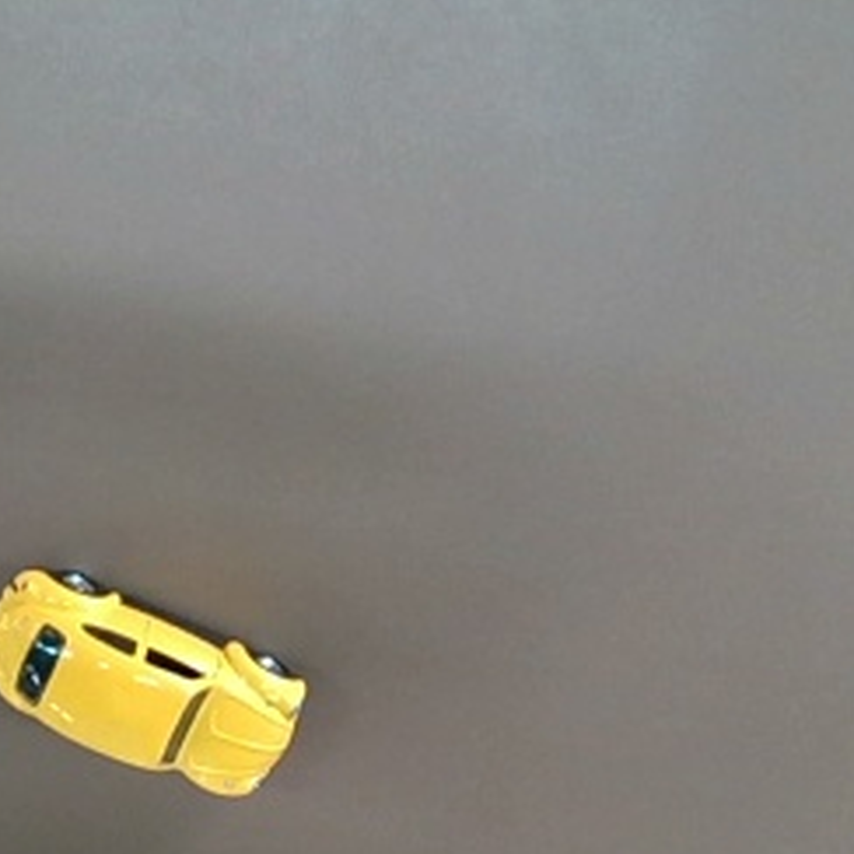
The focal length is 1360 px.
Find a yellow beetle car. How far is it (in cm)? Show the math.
Location: (120, 677)
Edges: (105, 755), (165, 617)
Apparent size = √((165 - 105)² + (755 - 617)²) = 150 px
Physical size ≈ 4.7 cm
Depth = focal length × physical size / apparent size = 1360 × 4.7 / 150 = 42.6 cm
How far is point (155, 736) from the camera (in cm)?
42.6
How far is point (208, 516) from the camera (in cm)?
44.4
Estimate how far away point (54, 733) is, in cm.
46.5
